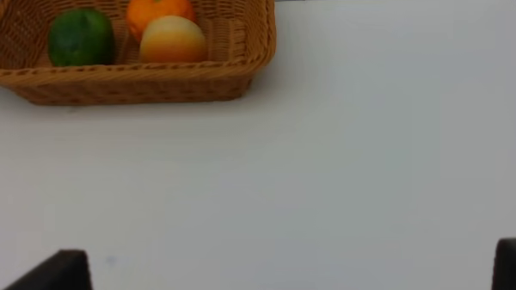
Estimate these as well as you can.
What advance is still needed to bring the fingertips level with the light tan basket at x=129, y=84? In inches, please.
15
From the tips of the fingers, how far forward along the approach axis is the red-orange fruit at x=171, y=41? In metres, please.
0.40
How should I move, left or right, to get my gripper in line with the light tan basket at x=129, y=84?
left
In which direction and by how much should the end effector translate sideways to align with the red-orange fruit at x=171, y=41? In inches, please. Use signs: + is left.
4
